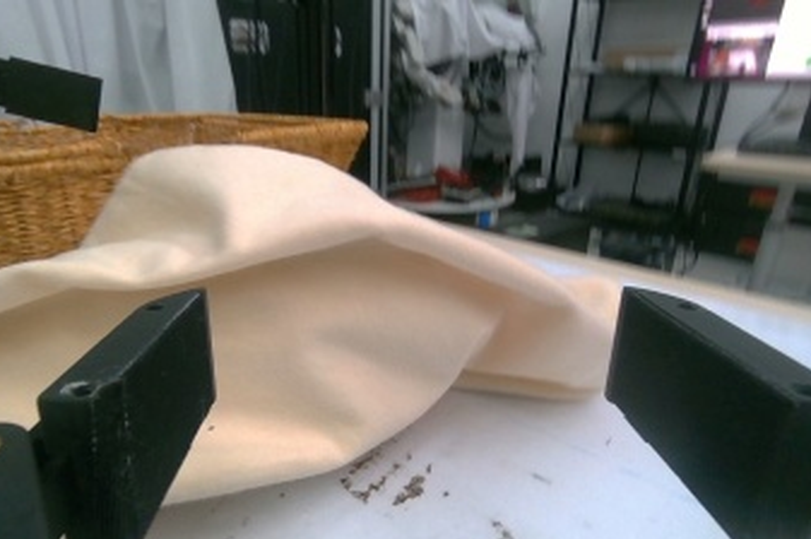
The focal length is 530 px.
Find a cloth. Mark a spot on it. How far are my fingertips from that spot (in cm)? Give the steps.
Where the fingertips would meet: pixel (404, 318), depth ≈ 11.2 cm
Cloth: pixel (376, 309), depth ≈ 18.5 cm
Ahead = object depth - fingertip depth = 18.5 - 11.2 = 7.3 cm
Right of the fingertips ≈ -0.4 cm
Down from the fingertips ≈ 0.1 cm
Distance = √(ahead² + right² + down²) = √(7.3² + (-0.4)² + 0.1²) = 7.3 cm
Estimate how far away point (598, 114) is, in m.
2.894
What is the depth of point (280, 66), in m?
1.939
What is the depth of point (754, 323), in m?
0.306
